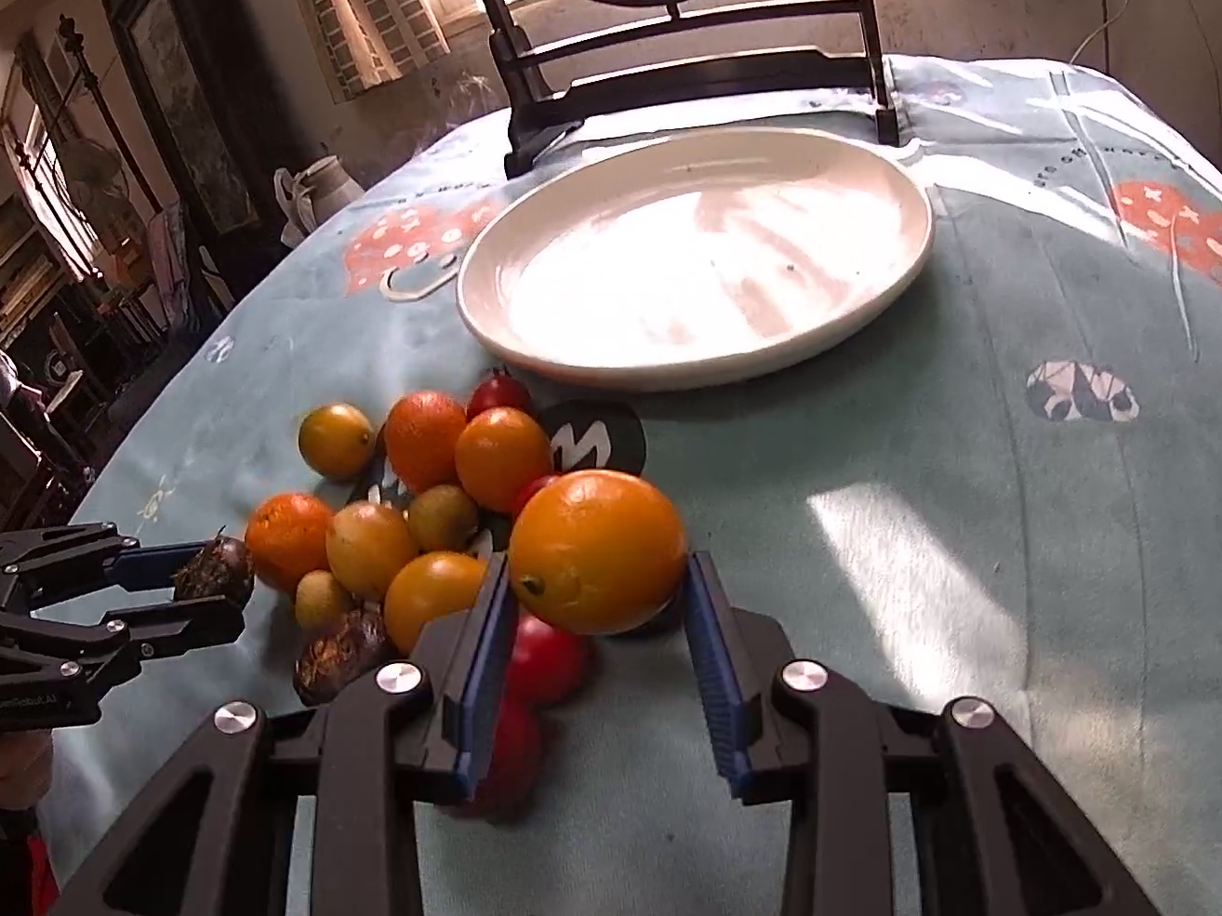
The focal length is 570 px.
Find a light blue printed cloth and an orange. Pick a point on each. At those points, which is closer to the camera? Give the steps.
Light blue printed cloth: at (1029, 562), depth ≈ 13.3 cm
Orange: at (599, 551), depth ≈ 10.3 cm
Comparison: 10.3 < 13.3
Answer: orange
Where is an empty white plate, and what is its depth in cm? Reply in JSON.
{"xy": [798, 139], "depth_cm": 32.8}
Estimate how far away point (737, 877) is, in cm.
10.7
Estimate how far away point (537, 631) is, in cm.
15.8
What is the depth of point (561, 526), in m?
0.105
